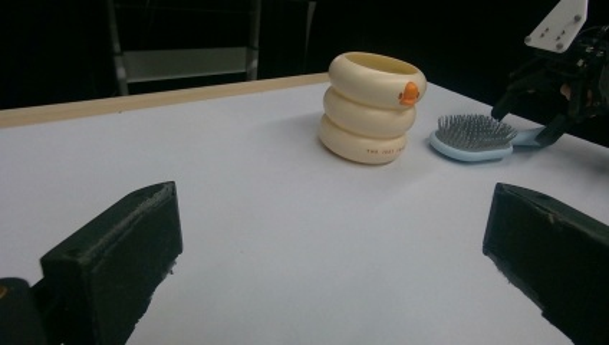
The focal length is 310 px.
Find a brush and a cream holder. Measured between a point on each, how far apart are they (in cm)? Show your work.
Brush: at (473, 138), depth ≈ 38.9 cm
Cream holder: at (375, 91), depth ≈ 29.4 cm
Offset in the image plane ≈ 14.9 cm
Depth offset = 38.9 - 29.4 = 9.5 cm
Distance = sqrt(offset in the image plane^2 + depth offset^2) = sqrt(14.9^2 + 9.5^2) = 17.7 cm
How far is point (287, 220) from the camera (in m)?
0.253
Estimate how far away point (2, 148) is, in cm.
27.1
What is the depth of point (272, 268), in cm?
21.2
